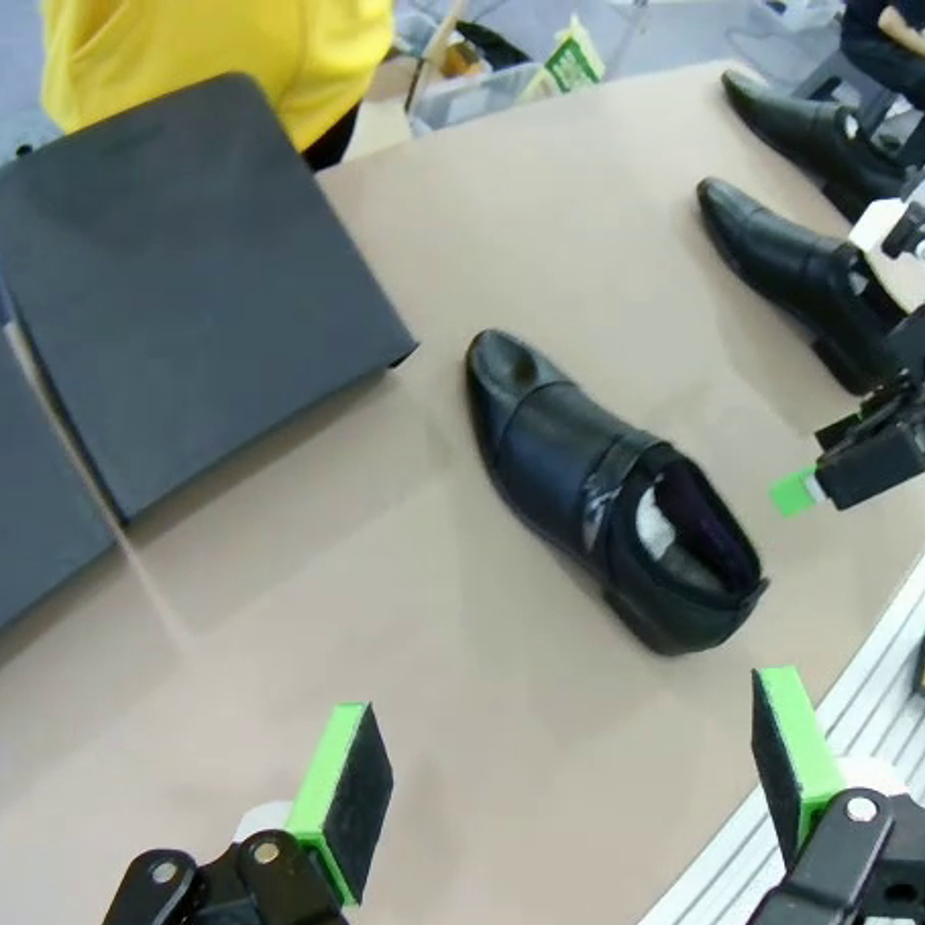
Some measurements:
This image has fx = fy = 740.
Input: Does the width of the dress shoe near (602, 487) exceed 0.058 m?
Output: yes
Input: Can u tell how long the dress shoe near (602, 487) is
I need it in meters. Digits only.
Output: 0.265
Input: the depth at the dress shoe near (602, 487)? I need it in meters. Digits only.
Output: 0.461
